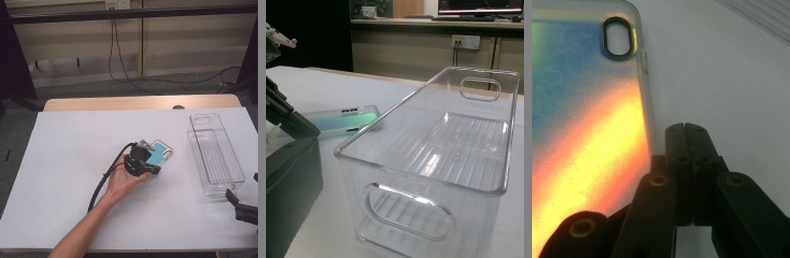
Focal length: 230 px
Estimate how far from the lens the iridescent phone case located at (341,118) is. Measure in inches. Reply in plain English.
Somewhere near 13.8 in.

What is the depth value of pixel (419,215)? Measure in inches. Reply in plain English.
Pixel (419,215) sits about 7.5 in away.

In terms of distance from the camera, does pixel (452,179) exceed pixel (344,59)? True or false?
false

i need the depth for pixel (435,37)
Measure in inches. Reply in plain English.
About 58.1 in.

